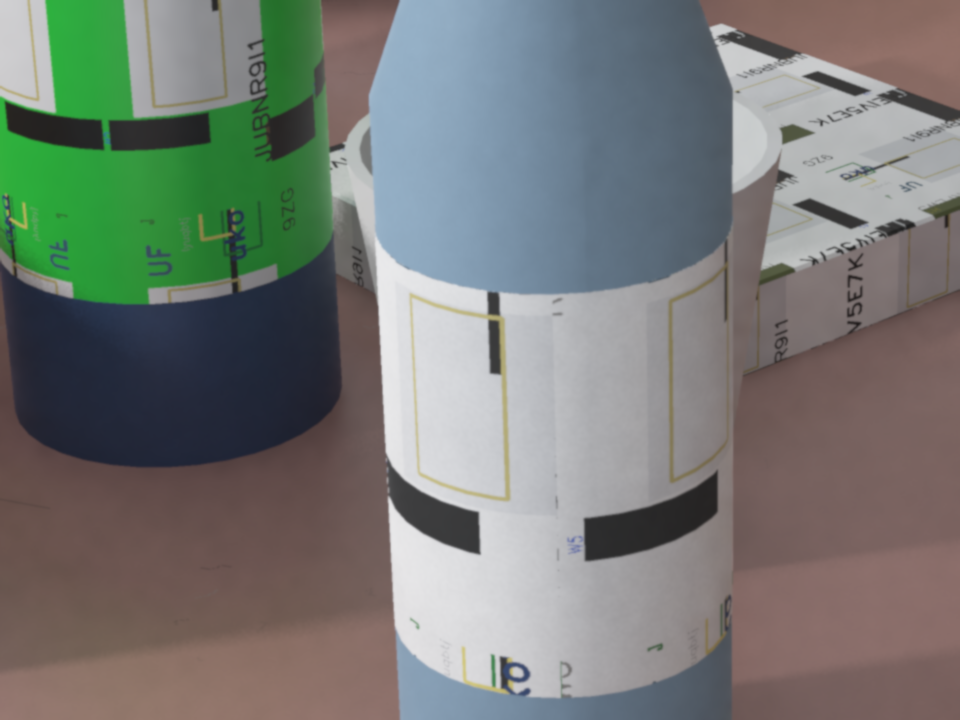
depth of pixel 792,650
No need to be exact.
64 cm
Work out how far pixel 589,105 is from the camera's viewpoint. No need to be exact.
50 cm
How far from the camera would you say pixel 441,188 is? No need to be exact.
51 cm
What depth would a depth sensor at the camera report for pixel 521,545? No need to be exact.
53 cm
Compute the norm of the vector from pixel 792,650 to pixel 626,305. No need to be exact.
14 cm
